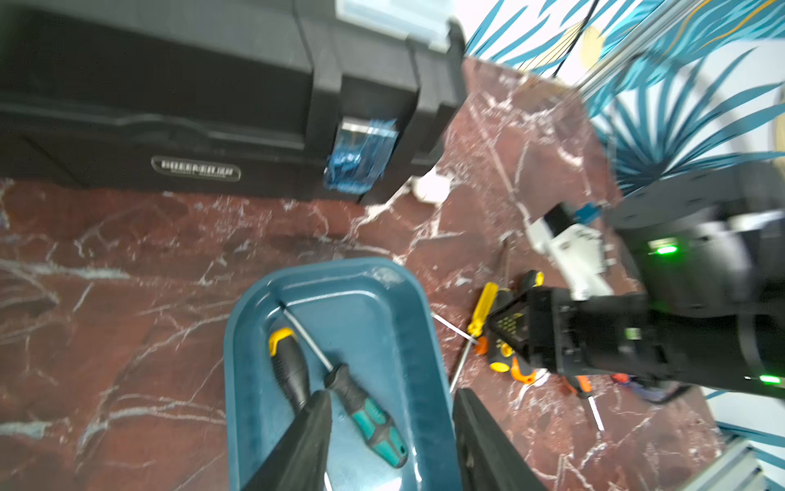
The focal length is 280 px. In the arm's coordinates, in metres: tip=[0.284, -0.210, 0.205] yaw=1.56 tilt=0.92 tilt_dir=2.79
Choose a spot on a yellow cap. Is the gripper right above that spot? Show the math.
Yellow cap: pixel (281, 336)
Spot straight below the gripper: (312, 377)
Offset right in the picture ~ -0.030 m
Offset up in the picture ~ 0.031 m
Picture right, in the arm's axes = (cos(yaw), sin(yaw)) = (cos(1.56), sin(1.56)) = (0.011, 1.000)
Picture up, in the arm's axes = (-sin(yaw), cos(yaw)) = (-1.000, 0.011)
Move = offset right * picture right + offset up * picture up = -0.030 * (0.011, 1.000) + 0.031 * (-1.000, 0.011) = (-0.031, -0.030) m
Goal = tip + move = (0.284, -0.210) + (-0.031, -0.030) = (0.253, -0.240) m
Distance to move = sqrt((-0.031)**2 + (-0.030)**2) = 0.043 m
Lined up (within 0.02 m)? 0.043 >= 0.02, so no
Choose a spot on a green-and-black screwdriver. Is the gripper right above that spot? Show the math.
Green-and-black screwdriver: pixel (370, 418)
Spot straight below the gripper: (312, 377)
Offset right in the picture ~ 0.049 m
Offset up in the picture ~ -0.030 m
Picture right, in the arm's axes = (cos(yaw), sin(yaw)) = (cos(1.56), sin(1.56)) = (0.011, 1.000)
Picture up, in the arm's axes = (-sin(yaw), cos(yaw)) = (-1.000, 0.011)
Move = offset right * picture right + offset up * picture up = 0.049 * (0.011, 1.000) + (-0.030) * (-1.000, 0.011) = (0.031, 0.049) m
Goal = tip + move = (0.284, -0.210) + (0.031, 0.049) = (0.315, -0.161) m
Distance to move = sqrt(0.031**2 + 0.049**2) = 0.058 m
Lined up (within 0.02 m)? 0.058 >= 0.02, so no
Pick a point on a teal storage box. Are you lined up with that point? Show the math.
Teal storage box: pixel (429, 340)
Spot straight below the gripper: (312, 377)
Offset right in the picture ~ 0.094 m
Offset up in the picture ~ 0.029 m
Picture right, in the arm's axes = (cos(yaw), sin(yaw)) = (cos(1.56), sin(1.56)) = (0.011, 1.000)
Picture up, in the arm's axes = (-sin(yaw), cos(yaw)) = (-1.000, 0.011)
Move = offset right * picture right + offset up * picture up = 0.094 * (0.011, 1.000) + 0.029 * (-1.000, 0.011) = (-0.028, 0.094) m
Goal = tip + move = (0.284, -0.210) + (-0.028, 0.094) = (0.256, -0.116) m
Distance to move = sqrt((-0.028)**2 + 0.094**2) = 0.098 m
Lined up (within 0.02 m)? 0.098 >= 0.02, so no
